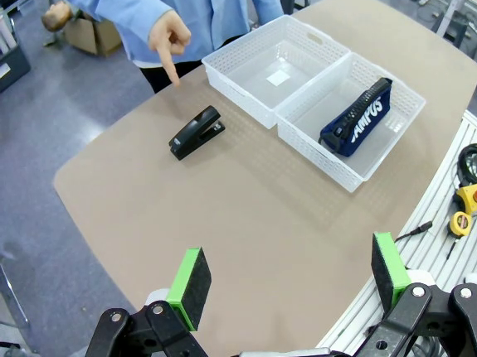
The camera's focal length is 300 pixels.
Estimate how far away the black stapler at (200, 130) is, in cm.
58.5
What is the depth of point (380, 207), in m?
0.553
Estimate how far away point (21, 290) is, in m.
1.142
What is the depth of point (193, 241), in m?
0.498
